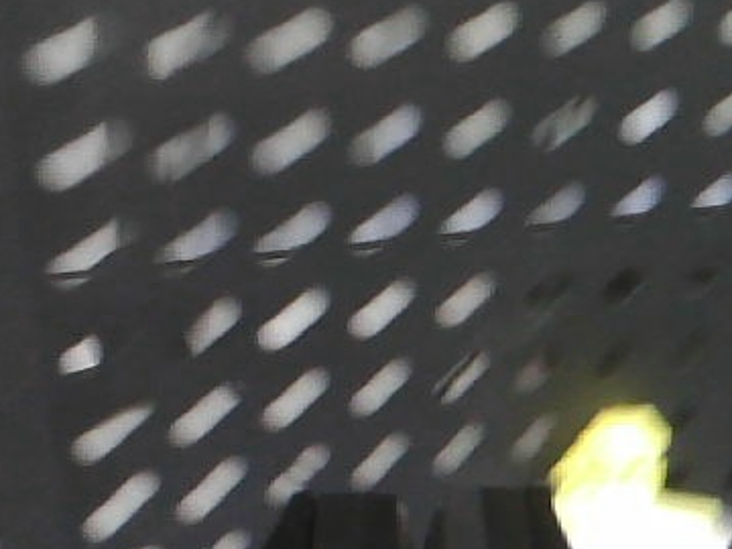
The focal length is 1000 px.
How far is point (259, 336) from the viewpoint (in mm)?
179

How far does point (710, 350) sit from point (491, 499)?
0.113 meters

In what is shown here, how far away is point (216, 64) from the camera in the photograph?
0.162 m

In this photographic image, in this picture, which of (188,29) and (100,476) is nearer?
(188,29)

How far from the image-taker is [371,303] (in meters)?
0.182

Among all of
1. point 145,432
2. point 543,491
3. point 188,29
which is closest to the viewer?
point 543,491

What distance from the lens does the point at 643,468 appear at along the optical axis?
201 mm

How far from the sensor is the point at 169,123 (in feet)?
0.538

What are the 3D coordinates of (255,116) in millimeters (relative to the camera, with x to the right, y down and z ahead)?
(-18, -26, 166)

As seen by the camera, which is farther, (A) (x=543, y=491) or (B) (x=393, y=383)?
(B) (x=393, y=383)

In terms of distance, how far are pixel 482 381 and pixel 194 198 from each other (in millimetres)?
65

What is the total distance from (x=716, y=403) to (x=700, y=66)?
0.071 meters

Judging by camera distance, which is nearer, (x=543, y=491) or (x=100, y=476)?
(x=543, y=491)

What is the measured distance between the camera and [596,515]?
19.6 centimetres

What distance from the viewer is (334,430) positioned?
0.622ft

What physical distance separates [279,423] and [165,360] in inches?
0.96

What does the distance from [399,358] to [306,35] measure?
0.201 ft

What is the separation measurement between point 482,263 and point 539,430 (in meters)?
0.039

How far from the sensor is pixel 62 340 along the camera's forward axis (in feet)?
0.568

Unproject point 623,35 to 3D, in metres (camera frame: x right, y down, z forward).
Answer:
(0.044, -0.041, 0.173)

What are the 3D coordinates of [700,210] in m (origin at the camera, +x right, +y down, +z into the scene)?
(0.063, -0.012, 0.188)

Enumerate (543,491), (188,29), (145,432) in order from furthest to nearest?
(145,432)
(188,29)
(543,491)

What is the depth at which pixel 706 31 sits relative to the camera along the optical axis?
176mm
